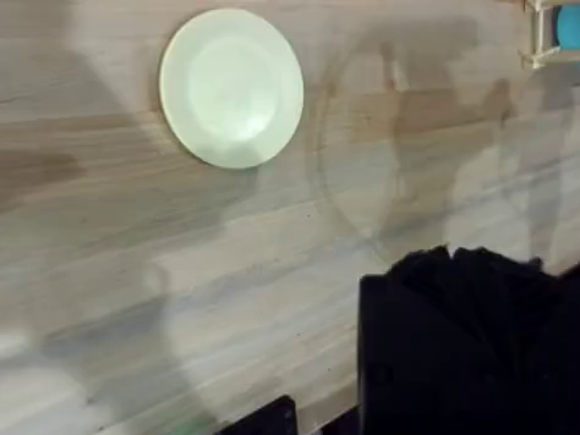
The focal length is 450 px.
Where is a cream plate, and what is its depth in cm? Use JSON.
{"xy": [231, 81], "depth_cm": 33.5}
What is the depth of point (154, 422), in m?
0.364
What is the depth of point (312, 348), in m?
0.463
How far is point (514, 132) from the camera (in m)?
0.610
